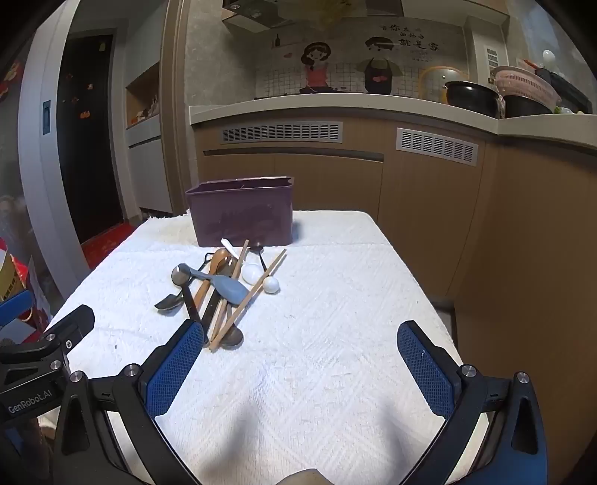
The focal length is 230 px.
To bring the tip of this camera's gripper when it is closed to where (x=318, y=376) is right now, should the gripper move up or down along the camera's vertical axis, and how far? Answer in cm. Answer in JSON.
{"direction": "down", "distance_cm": 7.8}

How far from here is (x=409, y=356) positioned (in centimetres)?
8.9

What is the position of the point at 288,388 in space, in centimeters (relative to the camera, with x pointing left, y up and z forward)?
(0.9, -12.1, 17.9)

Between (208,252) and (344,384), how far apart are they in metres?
0.311

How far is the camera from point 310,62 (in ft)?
3.534

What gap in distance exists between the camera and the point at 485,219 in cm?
61.2

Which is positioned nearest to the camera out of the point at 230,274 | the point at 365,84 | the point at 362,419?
the point at 362,419

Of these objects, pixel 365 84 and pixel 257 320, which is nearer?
pixel 257 320

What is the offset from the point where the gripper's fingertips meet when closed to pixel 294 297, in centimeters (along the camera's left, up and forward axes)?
(0.7, -2.0, 15.9)

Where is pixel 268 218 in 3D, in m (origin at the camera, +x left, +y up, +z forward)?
(0.051, 0.057, 0.376)

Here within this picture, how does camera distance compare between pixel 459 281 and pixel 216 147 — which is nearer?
pixel 459 281

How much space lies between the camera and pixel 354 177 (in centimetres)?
79.5

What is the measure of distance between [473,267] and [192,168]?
139.3cm

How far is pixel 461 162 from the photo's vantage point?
23.02 inches

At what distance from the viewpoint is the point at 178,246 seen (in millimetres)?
406

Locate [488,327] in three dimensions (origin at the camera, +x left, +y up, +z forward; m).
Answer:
(-0.587, -0.230, 0.503)

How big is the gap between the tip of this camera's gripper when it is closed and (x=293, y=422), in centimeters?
10.4

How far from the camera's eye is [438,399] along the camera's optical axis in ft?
0.198

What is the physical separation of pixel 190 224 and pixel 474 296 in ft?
3.068

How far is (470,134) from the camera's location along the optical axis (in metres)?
0.524

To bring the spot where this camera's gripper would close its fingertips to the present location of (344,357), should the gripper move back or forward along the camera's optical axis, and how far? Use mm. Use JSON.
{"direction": "forward", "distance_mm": 79}

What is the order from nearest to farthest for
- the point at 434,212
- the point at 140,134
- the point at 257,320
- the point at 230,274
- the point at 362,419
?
the point at 362,419
the point at 257,320
the point at 230,274
the point at 434,212
the point at 140,134

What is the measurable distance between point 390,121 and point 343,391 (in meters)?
0.779

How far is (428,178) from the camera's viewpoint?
0.669 m

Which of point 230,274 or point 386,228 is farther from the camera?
point 386,228

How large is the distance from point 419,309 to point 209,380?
0.254 meters

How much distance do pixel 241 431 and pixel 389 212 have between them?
812mm
